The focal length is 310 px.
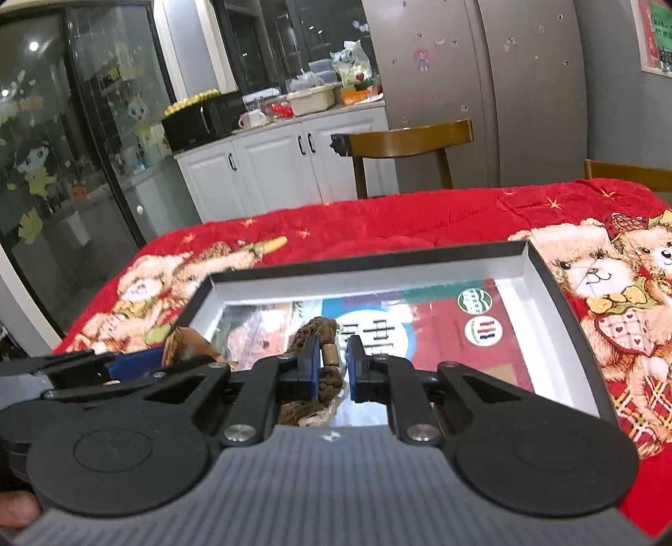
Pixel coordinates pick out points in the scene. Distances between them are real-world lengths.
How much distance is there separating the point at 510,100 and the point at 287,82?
1.451 metres

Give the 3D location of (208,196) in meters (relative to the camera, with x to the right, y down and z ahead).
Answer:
(-0.807, -0.462, 1.911)

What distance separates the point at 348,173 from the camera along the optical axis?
1.661 m

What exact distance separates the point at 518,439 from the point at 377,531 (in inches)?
1.36

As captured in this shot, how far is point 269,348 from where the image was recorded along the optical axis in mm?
258

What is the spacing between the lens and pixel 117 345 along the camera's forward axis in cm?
31.3

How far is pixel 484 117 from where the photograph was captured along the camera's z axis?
3.417 ft

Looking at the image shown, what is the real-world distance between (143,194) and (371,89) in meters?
1.524

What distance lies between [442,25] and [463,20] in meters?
0.090

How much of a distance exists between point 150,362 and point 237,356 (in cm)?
8.8

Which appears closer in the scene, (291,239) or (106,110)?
(291,239)

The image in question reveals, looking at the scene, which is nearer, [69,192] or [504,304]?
[504,304]

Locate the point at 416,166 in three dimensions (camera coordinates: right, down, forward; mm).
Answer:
(349, -418, 1229)

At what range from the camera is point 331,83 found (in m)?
1.602

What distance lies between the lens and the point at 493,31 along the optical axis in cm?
82.1

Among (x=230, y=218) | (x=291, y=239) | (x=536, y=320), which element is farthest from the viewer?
(x=230, y=218)

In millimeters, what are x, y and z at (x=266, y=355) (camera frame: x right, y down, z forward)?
(-54, 74, 251)

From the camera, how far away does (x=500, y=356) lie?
0.194 metres

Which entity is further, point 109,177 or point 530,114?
point 109,177

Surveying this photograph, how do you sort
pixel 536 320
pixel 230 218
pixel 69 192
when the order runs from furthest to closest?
pixel 230 218 > pixel 69 192 > pixel 536 320

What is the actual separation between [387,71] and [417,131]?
35.5cm

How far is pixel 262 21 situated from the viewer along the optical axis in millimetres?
1613

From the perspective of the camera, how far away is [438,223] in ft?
1.224
